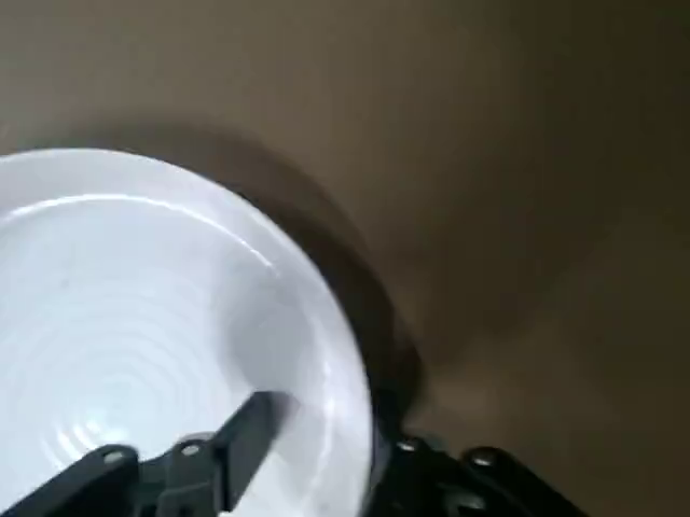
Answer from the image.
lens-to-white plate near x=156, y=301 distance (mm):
149
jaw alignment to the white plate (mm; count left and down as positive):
[59, -41]
